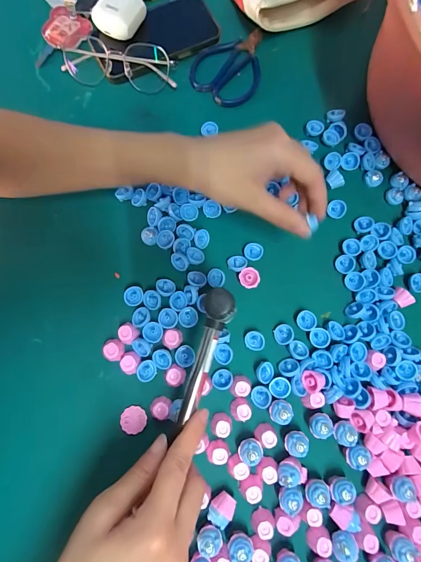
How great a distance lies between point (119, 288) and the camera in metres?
0.300

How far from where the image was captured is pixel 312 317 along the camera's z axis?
0.292m

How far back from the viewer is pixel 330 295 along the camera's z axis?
12.14 inches

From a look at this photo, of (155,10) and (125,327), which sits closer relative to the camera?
(125,327)

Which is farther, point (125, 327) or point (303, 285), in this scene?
point (303, 285)

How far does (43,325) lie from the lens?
287 mm

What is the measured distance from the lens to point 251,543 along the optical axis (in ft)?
0.803

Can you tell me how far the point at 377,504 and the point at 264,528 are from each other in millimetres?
101

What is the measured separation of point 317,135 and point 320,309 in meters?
0.200

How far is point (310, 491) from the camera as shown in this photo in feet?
0.827

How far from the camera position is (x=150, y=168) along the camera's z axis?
0.234 metres

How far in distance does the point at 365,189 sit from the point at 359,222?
4.7 centimetres

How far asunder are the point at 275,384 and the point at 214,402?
6.1 cm

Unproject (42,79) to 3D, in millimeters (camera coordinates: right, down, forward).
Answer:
(-198, -237, 346)

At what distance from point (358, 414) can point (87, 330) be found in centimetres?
26.9

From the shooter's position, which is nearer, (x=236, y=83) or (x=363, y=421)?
(x=363, y=421)

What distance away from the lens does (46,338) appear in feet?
0.934

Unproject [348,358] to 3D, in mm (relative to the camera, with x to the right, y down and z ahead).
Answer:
(134, 75, 285)

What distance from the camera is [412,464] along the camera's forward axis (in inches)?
10.27

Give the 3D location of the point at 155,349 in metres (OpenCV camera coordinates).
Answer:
(-0.053, 0.066, 0.281)

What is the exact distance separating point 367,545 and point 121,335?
279 millimetres

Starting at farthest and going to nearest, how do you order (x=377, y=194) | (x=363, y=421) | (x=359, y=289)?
(x=377, y=194) > (x=359, y=289) > (x=363, y=421)

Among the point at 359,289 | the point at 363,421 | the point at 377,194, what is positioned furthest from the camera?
the point at 377,194
